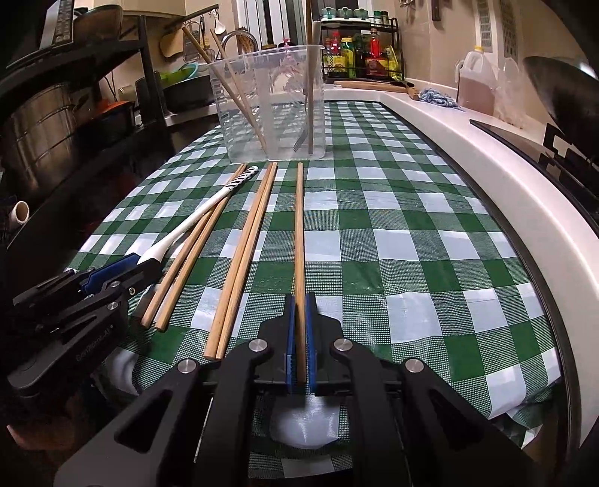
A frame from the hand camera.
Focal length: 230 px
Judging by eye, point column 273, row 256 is 6 inches from the camera.
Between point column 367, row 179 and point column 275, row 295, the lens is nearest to point column 275, row 295.
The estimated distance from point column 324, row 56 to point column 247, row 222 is 44 inches.
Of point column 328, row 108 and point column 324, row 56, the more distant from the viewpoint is point column 324, row 56.
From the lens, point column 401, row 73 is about 32 inches away.
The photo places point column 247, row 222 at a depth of 8 inches.
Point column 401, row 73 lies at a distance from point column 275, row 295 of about 47 inches.
